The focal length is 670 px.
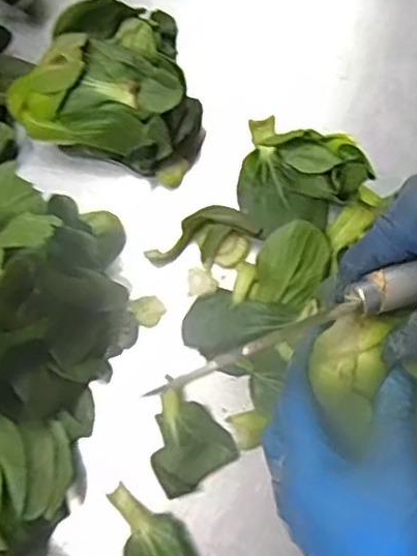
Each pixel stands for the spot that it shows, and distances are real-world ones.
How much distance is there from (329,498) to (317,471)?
13mm

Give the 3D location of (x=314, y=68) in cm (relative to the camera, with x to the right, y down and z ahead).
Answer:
(8.6, -17.1, 52.8)

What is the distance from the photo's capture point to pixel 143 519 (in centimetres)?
45.3

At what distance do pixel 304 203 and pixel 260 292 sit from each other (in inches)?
3.01

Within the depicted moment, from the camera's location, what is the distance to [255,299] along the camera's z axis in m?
0.470

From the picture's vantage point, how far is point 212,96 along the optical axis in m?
0.542

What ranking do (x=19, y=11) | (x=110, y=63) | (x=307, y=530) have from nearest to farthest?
1. (x=307, y=530)
2. (x=110, y=63)
3. (x=19, y=11)

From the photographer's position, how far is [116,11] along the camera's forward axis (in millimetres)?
449

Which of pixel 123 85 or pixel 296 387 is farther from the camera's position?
pixel 123 85

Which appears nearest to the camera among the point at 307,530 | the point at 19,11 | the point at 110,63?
the point at 307,530

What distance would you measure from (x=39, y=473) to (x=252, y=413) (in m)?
0.137

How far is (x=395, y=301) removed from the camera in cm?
32.1

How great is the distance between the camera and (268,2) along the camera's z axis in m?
0.552

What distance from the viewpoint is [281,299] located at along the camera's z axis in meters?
0.460

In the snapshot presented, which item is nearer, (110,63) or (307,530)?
(307,530)

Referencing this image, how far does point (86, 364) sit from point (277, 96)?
25.2 cm

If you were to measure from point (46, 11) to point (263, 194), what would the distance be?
0.240 meters

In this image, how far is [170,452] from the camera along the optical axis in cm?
44.9

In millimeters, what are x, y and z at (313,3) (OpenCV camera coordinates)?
(89, -235, 546)

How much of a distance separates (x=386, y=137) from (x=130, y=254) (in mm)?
229

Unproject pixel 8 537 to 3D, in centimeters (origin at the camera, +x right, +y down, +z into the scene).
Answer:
(-11.6, 15.1, 43.0)

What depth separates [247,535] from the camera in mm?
458

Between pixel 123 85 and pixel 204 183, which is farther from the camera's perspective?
pixel 204 183
